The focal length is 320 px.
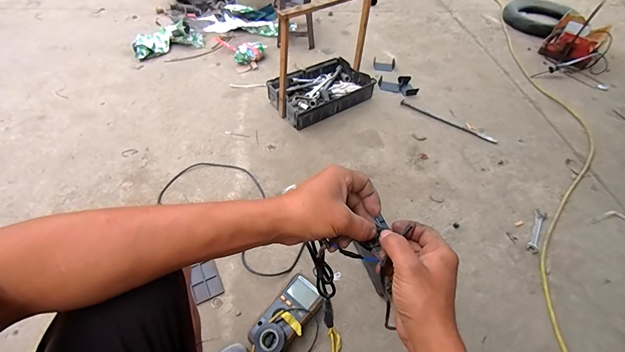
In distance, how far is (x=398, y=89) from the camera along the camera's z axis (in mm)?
1165

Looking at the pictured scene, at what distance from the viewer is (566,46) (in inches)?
47.85

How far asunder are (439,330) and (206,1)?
61.24 inches

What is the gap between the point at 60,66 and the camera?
1152 millimetres

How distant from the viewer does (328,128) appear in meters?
1.058

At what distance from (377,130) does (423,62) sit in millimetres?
441

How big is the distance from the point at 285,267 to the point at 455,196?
0.513 metres

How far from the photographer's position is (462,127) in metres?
1.065

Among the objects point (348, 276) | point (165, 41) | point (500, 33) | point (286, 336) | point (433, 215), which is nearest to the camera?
point (286, 336)

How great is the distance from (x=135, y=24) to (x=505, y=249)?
157.3 cm

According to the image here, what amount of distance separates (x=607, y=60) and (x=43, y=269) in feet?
5.675

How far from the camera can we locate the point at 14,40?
122.9cm

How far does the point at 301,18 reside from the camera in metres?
1.343

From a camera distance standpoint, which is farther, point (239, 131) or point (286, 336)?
point (239, 131)

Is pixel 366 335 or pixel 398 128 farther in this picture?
pixel 398 128

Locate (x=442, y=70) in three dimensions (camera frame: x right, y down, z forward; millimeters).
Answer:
(503, -409, 1247)

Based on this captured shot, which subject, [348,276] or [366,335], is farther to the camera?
[348,276]

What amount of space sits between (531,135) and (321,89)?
0.700m

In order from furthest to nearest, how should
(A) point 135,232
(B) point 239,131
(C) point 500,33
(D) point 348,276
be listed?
1. (C) point 500,33
2. (B) point 239,131
3. (D) point 348,276
4. (A) point 135,232

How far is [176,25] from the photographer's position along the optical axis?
129.1 centimetres

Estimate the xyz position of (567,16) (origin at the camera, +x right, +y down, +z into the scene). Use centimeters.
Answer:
(100.1, -62.7, 126.6)

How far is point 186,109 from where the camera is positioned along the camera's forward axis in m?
1.071

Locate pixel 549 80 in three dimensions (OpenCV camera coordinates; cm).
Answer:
(88.1, -35.5, 119.9)
